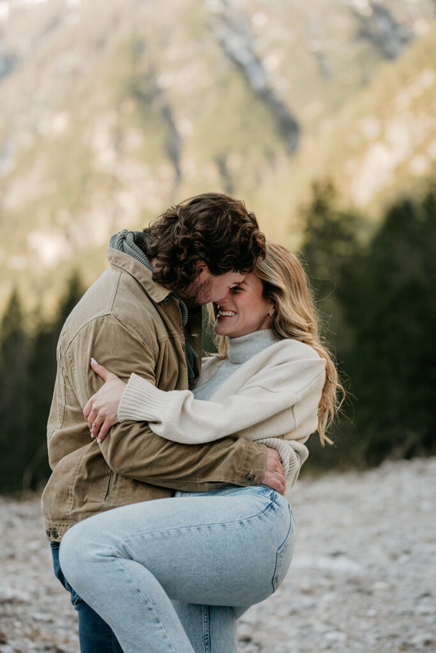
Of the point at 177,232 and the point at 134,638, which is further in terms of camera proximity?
the point at 177,232

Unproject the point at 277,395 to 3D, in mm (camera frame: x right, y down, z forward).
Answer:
(241, 279, 2863)

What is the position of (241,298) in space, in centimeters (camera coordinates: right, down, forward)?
(11, -13, 335)

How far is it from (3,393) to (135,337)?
2024 cm

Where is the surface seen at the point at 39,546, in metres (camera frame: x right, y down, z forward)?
(-1.83, 2.27, 7.27)

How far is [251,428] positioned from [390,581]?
4.25 meters

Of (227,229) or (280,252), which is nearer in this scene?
(227,229)

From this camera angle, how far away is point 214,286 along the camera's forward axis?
122 inches

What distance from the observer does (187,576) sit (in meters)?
2.53

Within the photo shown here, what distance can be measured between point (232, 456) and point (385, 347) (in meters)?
18.4

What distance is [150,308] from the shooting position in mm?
2930

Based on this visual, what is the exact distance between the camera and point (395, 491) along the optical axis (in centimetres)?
1070

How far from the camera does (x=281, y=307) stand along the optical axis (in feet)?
10.9

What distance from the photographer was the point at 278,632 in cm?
541

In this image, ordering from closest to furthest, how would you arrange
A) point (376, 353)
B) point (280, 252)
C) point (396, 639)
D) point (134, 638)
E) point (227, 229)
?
point (134, 638) < point (227, 229) < point (280, 252) < point (396, 639) < point (376, 353)

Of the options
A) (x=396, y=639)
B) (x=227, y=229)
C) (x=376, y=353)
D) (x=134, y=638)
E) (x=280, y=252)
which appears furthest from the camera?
(x=376, y=353)

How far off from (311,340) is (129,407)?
3.41ft

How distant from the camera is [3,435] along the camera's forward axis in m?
21.3

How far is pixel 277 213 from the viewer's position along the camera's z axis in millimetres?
71750

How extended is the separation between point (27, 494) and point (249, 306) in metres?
7.75

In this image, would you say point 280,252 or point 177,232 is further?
point 280,252

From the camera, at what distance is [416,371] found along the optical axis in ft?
67.3

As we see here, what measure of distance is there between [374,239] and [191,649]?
27.7 m
